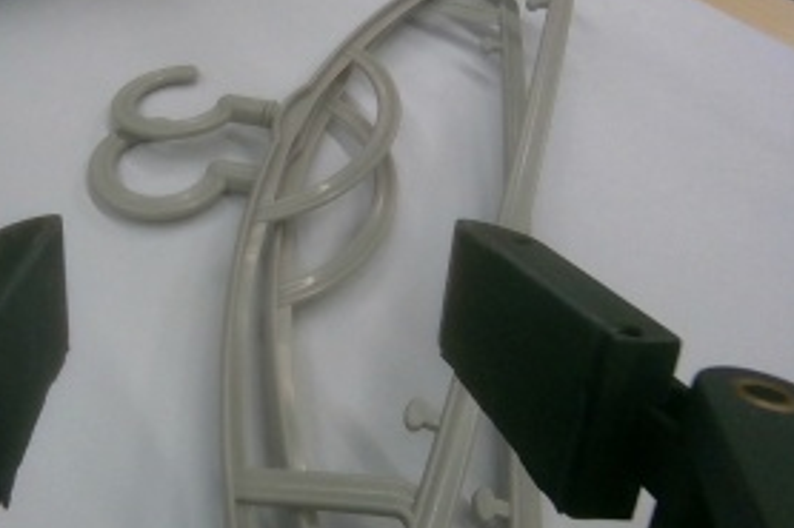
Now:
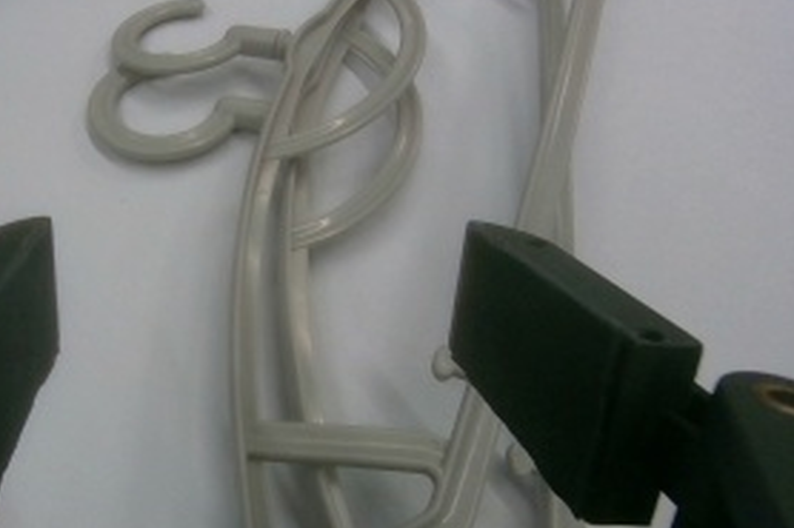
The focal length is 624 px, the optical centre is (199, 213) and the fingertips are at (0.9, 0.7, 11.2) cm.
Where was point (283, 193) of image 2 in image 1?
[270, 254]
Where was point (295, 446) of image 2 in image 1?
[280, 491]
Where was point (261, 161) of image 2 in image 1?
[250, 222]
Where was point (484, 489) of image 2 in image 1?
out of view
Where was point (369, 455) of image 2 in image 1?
[347, 500]
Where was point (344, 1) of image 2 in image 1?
[327, 74]
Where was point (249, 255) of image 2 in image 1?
[239, 309]
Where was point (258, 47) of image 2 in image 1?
[248, 115]
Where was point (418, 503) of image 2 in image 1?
out of view
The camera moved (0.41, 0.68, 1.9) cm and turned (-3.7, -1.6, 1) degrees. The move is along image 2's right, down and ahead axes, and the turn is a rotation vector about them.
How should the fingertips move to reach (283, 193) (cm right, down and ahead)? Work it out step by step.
Match in image 1: (270, 254)
Lens distortion: small
Without the rotation = (270, 254) rotated by (3.7, 1.6, -1) degrees = (288, 212)
Disparity in y = 212 - 193 = 19 px
Pixels from centre = 212 - 213 = -1 px
Depth = (focal length · move down - pixels from centre · move ahead) / disparity = (624 · 0.68 - (-1) · 1.9) / 19 = (424.32 - (-1.9)) / 19 = 426.22 / 19 = 22.4 cm
Right of the camera = (x - centre x) · depth / focal length = (283 - 199) · 22.4 / 624 = 3.0 cm
Down from the camera = (y - centre y) · depth / focal length = (193 - 213) · 22.4 / 624 = -0.7 cm
Offset = (right, down, depth) - fingertips = (3.0, -0.7, 22.4) - (0.9, 0.7, 11.2) = (2.1, -1.4, 11.2) cm
Between the fingers? no
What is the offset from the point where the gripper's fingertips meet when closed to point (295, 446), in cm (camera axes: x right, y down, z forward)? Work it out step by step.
Match in image 1: (280, 491)
Lens distortion: small
Without the rotation = (280, 491) rotated by (3.7, 1.6, -1) degrees = (300, 443)
Disparity in x = 300 - 295 = 5 px, too small to triangulate
Estimated depth ≈ 17.0 cm
Right of the camera = (x - centre x) · depth / focal length = (295 - 199) · 17.0 / 624 = 2.6 cm
Down from the camera = (y - centre y) · depth / focal length = (446 - 213) · 17.0 / 624 = 6.3 cm
Offset = (right, down, depth) - fingertips = (2.6, 6.3, 17.0) - (0.9, 0.7, 11.2) = (1.7, 5.6, 5.8) cm
Between the fingers? no
